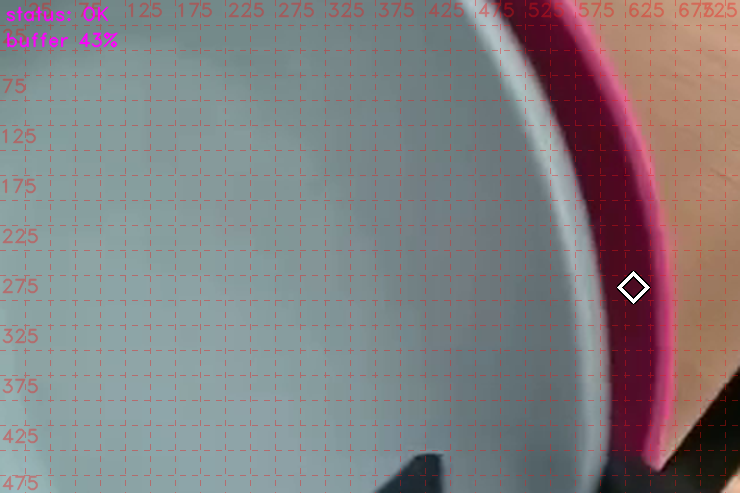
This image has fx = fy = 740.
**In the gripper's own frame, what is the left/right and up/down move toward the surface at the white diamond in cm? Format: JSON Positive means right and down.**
{"right_cm": 2.1, "down_cm": -2.2}

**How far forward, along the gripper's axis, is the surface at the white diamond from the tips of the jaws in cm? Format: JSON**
{"value_cm": 2.8}

